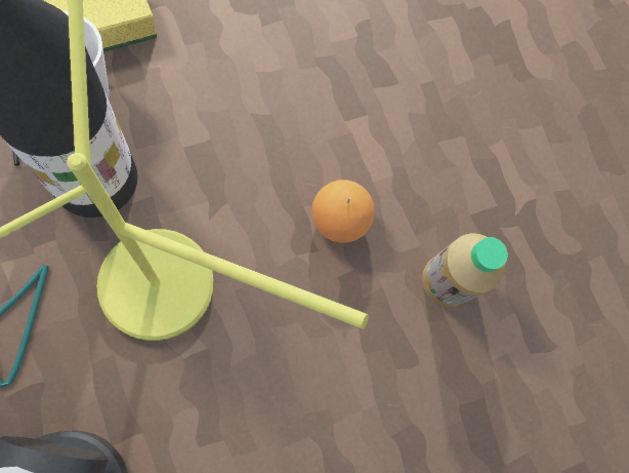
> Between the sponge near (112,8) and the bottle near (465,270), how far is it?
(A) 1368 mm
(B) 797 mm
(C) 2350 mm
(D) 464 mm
D
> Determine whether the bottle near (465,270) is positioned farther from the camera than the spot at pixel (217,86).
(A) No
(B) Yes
A
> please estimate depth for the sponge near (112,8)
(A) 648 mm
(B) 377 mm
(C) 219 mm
A
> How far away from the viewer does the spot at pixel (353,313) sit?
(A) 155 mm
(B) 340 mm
B
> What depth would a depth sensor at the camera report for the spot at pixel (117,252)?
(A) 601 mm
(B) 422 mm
A
